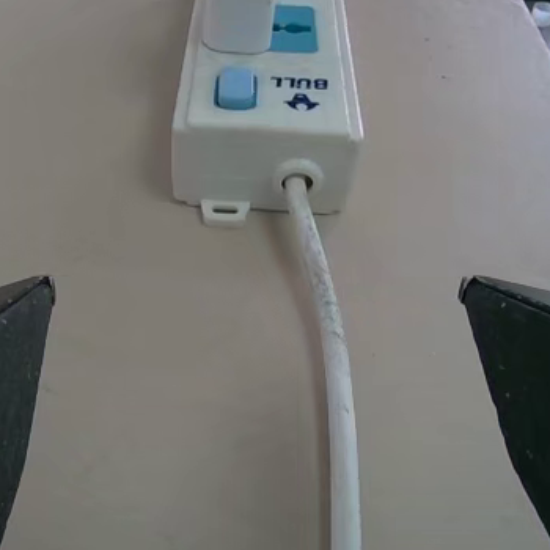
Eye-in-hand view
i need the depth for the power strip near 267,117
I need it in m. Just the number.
0.182
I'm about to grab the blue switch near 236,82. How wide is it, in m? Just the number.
0.012
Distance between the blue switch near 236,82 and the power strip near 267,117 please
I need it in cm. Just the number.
1.5
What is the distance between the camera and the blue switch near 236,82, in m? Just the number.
0.186
